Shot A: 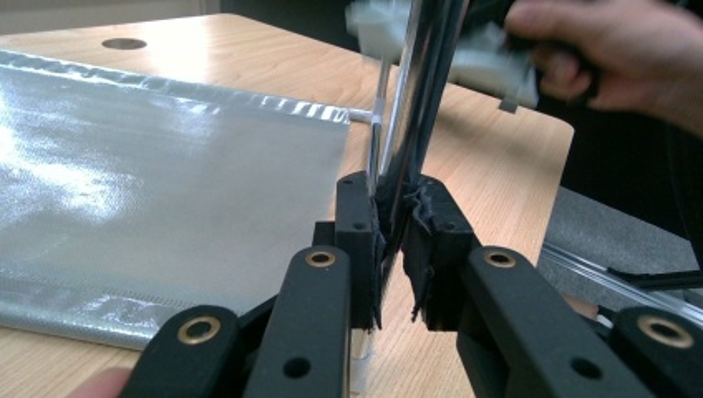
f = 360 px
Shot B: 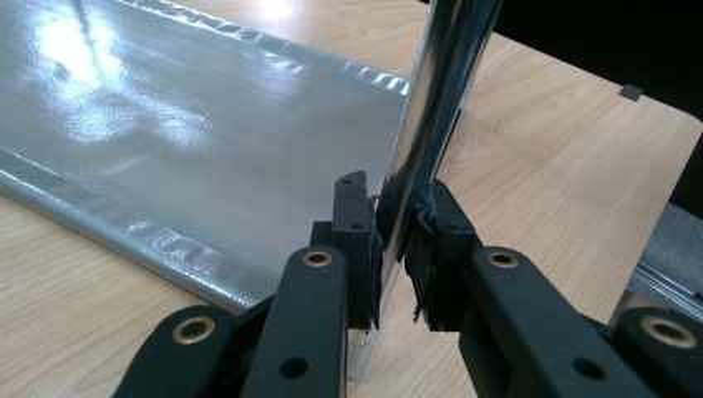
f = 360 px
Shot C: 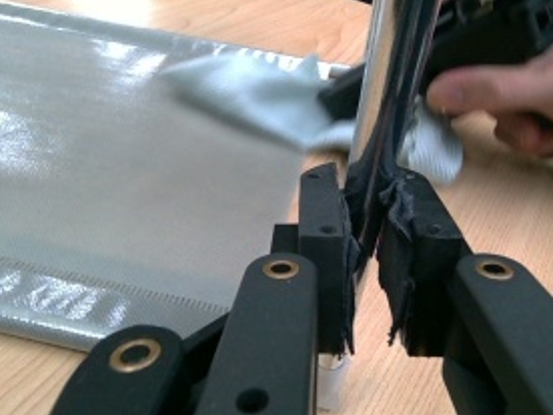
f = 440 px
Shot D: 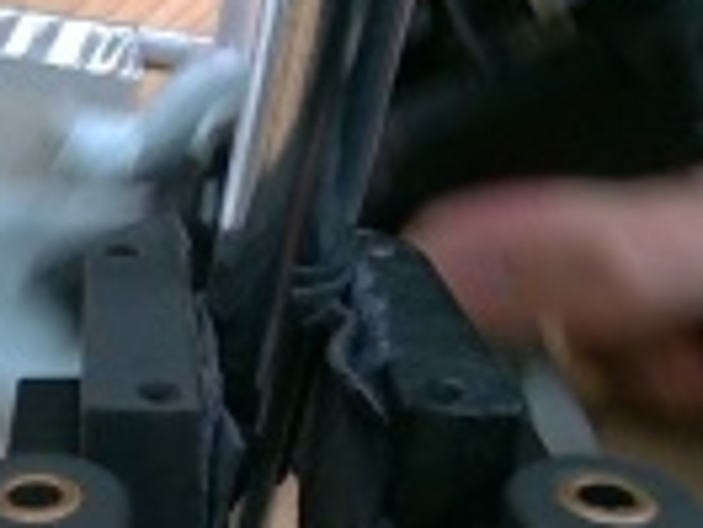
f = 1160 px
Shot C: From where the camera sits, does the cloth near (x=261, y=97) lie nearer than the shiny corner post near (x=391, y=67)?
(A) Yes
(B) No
(B)

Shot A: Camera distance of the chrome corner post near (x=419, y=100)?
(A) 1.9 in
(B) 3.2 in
(B)

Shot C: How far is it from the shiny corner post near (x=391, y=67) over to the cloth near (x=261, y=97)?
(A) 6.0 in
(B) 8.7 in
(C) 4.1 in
(B)

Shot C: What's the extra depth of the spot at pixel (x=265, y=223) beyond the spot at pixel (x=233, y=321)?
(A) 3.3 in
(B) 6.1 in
(B)

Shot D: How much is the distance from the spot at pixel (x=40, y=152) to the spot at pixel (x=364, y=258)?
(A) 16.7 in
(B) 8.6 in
(B)

